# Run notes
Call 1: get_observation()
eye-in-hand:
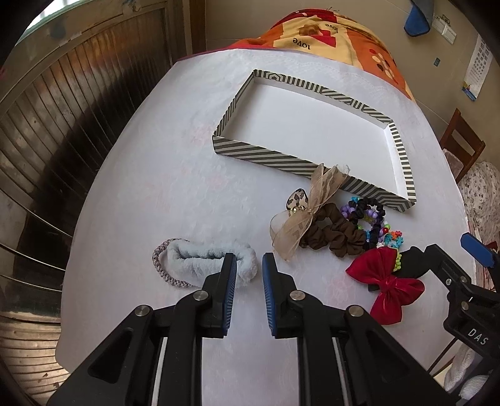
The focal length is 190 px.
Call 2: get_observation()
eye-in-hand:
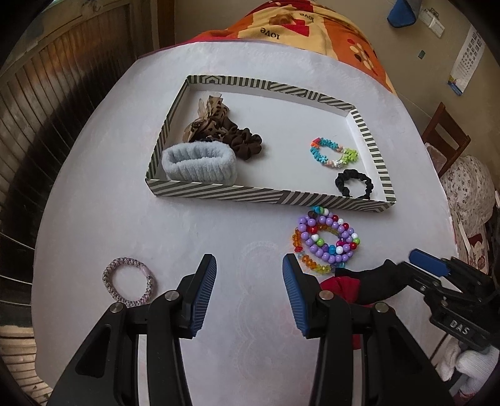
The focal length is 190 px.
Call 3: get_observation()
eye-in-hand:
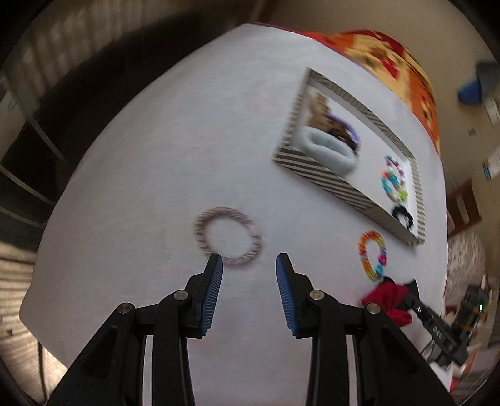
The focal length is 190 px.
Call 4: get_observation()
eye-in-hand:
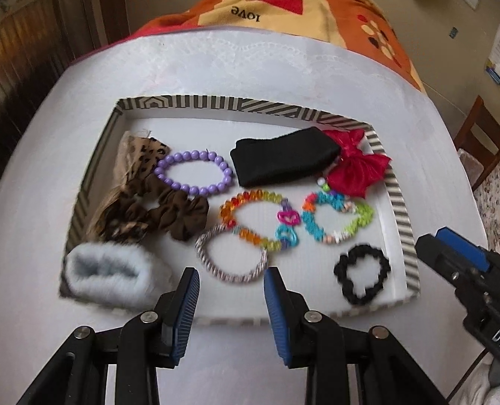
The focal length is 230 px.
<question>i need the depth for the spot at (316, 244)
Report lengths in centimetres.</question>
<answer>21.7cm</answer>
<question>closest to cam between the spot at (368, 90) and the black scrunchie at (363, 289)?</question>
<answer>the black scrunchie at (363, 289)</answer>
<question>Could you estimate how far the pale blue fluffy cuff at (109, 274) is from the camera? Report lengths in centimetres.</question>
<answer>13.9cm</answer>
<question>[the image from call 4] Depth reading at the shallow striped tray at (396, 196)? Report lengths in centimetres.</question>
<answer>23.1cm</answer>
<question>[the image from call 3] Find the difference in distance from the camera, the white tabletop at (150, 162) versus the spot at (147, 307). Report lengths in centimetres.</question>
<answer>10.5cm</answer>
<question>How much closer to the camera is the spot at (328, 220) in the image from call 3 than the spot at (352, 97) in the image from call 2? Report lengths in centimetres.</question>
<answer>12.7cm</answer>
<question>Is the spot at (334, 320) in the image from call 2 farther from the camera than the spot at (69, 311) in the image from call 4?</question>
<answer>no</answer>
